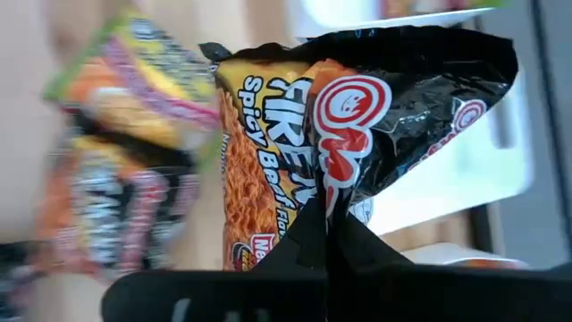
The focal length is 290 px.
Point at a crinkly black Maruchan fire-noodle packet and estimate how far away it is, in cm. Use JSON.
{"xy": [121, 186], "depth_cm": 22.6}
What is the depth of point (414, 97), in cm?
9.2
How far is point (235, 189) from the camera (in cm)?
12.9
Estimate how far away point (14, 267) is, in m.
0.226
